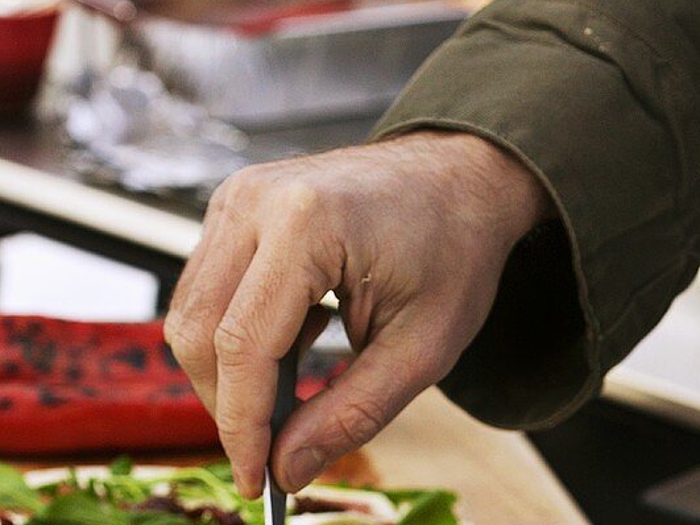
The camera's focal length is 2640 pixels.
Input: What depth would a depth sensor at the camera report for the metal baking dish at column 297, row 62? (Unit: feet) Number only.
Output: 5.5
